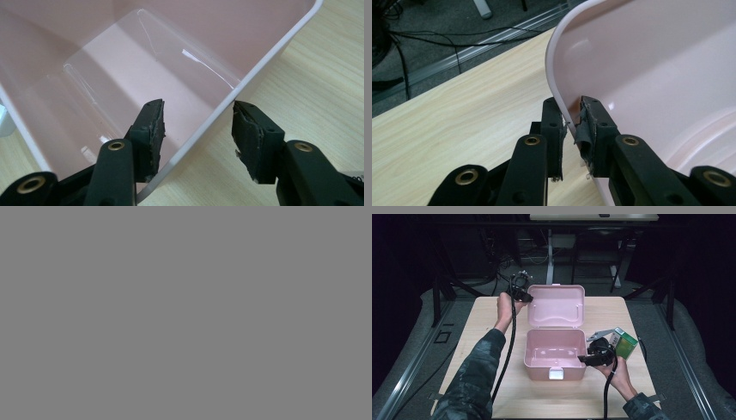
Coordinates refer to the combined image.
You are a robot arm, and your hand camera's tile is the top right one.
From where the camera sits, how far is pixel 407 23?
4.063 ft

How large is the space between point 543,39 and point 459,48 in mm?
993

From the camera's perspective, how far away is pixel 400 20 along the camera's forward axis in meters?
1.254

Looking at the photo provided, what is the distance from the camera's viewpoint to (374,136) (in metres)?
0.308

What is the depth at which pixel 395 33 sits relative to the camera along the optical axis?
3.975 feet

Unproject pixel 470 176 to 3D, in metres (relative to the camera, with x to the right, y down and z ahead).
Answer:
(-0.027, 0.024, 0.060)

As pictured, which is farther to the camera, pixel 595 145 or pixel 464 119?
pixel 464 119

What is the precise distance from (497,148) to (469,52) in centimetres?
101.4

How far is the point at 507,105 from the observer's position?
311 mm

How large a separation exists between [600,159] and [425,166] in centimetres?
30.8

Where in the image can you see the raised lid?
[646, 65]

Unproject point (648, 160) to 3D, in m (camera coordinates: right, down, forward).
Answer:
(0.031, 0.019, 0.061)

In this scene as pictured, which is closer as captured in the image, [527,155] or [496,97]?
[527,155]

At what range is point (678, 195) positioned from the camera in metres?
0.048

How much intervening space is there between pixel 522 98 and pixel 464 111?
3.90 inches

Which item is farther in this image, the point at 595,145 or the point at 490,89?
the point at 490,89

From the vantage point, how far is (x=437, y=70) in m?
1.100

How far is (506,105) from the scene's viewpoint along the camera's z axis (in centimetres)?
31.1
